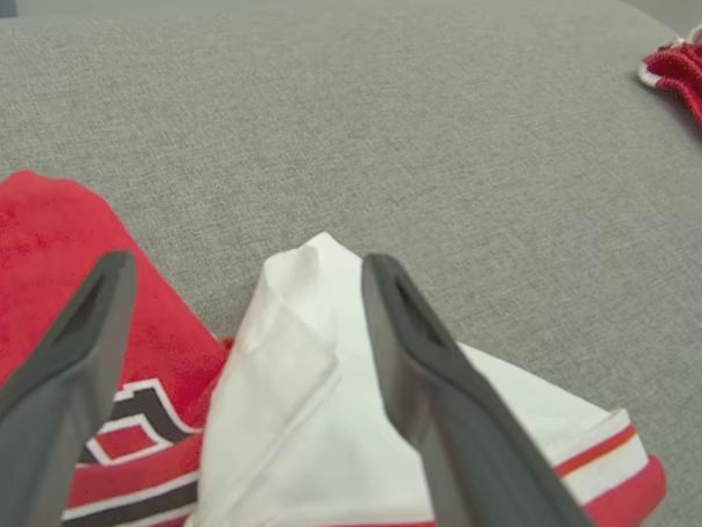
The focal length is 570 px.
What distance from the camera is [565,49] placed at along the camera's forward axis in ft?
1.45

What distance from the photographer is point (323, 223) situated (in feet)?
0.80

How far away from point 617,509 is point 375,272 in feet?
0.41

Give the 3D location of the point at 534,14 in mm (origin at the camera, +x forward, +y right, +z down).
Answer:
(481, 145, -201)

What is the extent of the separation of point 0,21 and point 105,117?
0.11 meters

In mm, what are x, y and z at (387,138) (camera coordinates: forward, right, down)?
(294, 18, -64)

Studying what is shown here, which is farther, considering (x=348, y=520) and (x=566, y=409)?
(x=566, y=409)

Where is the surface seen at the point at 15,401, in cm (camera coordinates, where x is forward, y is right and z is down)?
(6.7, -4.3, 1.8)

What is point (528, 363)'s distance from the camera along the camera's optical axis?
238 millimetres

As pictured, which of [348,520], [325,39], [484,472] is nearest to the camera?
[484,472]

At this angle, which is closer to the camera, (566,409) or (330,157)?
(566,409)

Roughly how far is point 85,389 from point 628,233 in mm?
297

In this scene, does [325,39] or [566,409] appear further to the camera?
[325,39]

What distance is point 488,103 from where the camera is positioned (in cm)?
34.9

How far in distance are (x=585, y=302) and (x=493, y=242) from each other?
4.5cm

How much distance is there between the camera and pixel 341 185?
10.27 inches

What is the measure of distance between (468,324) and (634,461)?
2.80 inches

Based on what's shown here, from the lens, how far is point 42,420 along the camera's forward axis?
6.8 cm

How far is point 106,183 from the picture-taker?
8.47 inches

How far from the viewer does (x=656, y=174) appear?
1.186 ft

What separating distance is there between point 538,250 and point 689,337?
75 mm

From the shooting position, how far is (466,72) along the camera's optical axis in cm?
36.8

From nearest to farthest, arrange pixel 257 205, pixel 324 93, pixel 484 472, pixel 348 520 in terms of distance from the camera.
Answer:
pixel 484 472, pixel 348 520, pixel 257 205, pixel 324 93
